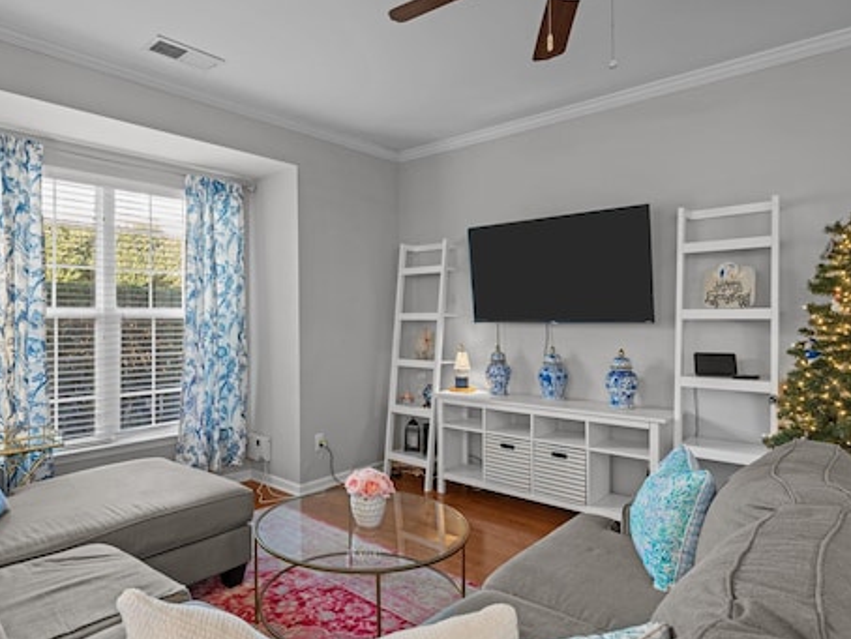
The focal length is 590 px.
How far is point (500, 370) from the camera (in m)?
4.293
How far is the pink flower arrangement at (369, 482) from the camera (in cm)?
246.3
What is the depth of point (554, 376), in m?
4.039
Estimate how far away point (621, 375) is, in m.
3.697
